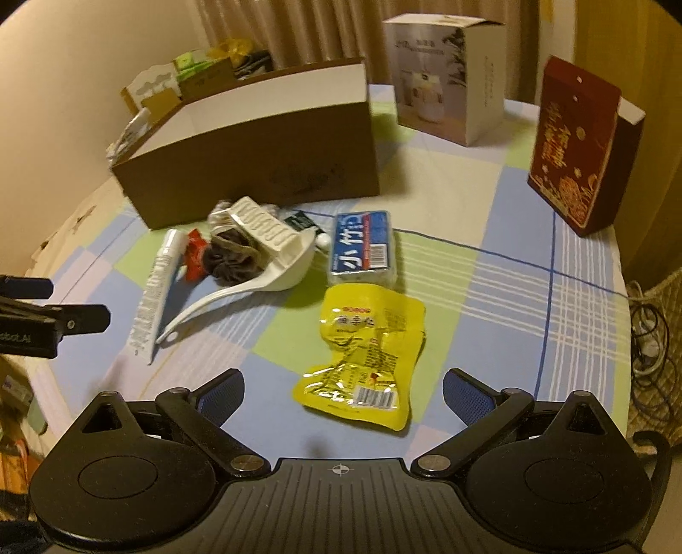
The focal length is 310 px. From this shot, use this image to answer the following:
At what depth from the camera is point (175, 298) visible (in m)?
0.315

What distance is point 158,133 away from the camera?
0.409 m

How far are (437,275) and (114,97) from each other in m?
1.984

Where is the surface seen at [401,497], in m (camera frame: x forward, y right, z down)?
(0.048, 0.011, 0.036)

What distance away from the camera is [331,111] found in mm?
273

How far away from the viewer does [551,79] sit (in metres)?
0.208

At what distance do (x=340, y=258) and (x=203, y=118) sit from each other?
0.461 metres

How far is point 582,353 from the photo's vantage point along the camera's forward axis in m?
0.200

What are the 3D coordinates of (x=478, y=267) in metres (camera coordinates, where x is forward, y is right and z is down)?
(0.272, 0.127, -0.025)

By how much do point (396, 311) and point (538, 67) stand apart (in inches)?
54.76

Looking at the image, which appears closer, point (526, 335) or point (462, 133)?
point (526, 335)

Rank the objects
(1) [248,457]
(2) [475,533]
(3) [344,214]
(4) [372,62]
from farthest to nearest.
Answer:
(4) [372,62] → (3) [344,214] → (1) [248,457] → (2) [475,533]

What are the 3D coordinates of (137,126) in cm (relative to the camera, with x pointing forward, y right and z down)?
(97.8, -83.3, -69.1)

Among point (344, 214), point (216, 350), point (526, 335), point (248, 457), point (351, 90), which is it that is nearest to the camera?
point (248, 457)

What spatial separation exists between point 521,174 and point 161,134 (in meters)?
0.546

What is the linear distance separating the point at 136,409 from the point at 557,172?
38.6 centimetres

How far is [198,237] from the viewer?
13.65 inches

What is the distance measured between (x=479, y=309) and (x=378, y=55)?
5.084 ft

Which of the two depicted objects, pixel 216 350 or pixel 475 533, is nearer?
pixel 475 533

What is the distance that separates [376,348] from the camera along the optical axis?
0.222 meters

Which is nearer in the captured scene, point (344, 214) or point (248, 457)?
point (248, 457)

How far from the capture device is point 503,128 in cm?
42.3

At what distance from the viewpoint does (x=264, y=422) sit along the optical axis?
0.219 m
